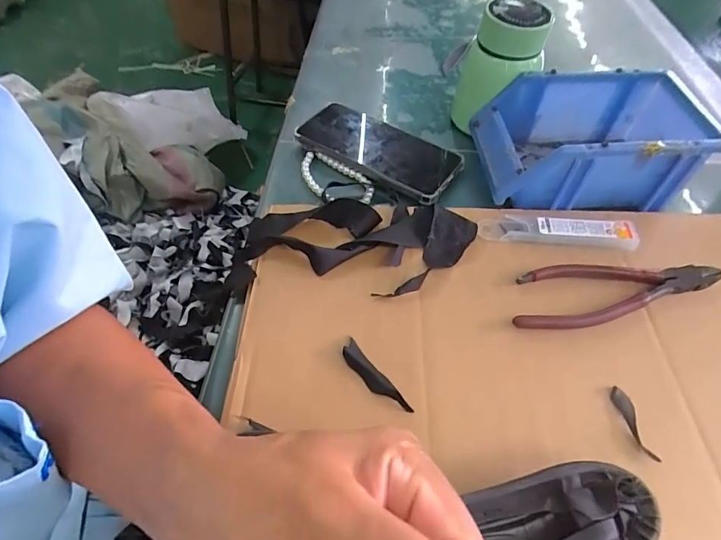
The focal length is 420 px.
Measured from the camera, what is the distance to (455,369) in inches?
11.76

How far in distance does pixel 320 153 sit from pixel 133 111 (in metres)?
1.239

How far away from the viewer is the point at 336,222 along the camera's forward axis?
355 millimetres

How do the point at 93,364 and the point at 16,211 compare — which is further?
the point at 93,364

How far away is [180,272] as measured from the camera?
1.107m

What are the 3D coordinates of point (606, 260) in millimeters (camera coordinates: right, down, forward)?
(197, -8, 344)

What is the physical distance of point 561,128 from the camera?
450 mm

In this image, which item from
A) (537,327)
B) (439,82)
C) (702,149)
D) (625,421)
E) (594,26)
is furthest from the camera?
(594,26)

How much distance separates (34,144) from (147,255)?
1029 millimetres

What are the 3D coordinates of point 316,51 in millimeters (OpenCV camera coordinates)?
(-61, -297, 573)

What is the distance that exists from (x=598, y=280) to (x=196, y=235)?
45.54 inches

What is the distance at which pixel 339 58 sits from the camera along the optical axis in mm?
584

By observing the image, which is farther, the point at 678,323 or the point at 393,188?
the point at 393,188

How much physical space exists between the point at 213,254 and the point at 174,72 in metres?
1.599

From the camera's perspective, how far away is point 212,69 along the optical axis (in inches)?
85.57

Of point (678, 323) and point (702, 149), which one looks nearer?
point (678, 323)

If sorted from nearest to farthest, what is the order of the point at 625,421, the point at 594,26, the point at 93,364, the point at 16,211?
1. the point at 16,211
2. the point at 93,364
3. the point at 625,421
4. the point at 594,26

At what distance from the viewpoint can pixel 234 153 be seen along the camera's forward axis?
1.617 meters

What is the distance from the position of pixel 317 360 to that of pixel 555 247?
21.2 cm

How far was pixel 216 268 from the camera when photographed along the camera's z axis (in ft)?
3.704

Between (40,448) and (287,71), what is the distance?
2107 millimetres

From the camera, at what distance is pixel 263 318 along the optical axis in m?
0.311

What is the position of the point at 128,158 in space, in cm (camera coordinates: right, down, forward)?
(-66.1, -31.6, 118.7)
